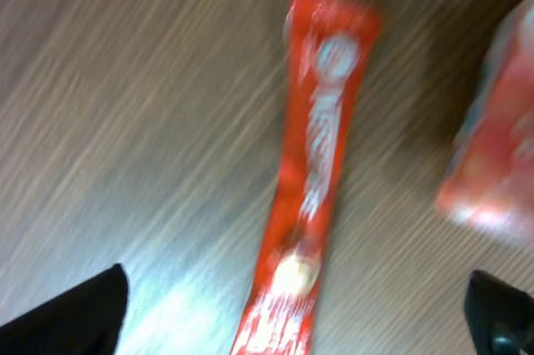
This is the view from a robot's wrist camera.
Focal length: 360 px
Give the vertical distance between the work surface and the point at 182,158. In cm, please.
Its height is 0.0 cm.

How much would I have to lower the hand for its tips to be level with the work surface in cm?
The tips are 5.4 cm up.

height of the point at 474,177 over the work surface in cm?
It's 2.7 cm up.

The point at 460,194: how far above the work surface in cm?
Its height is 2.7 cm.

